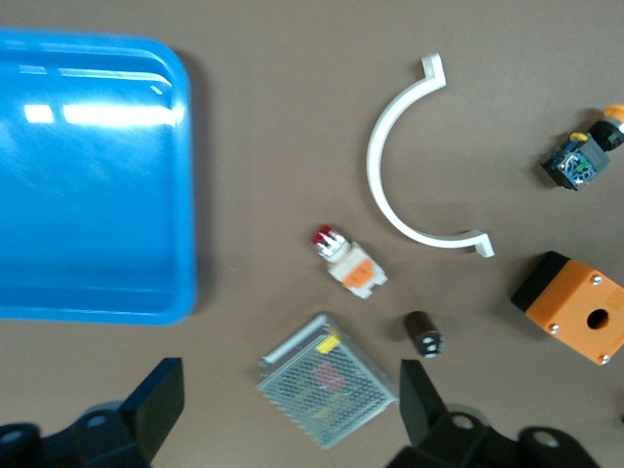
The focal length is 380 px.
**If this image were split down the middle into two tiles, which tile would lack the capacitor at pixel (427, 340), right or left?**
left

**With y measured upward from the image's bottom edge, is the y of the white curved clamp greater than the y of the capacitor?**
yes

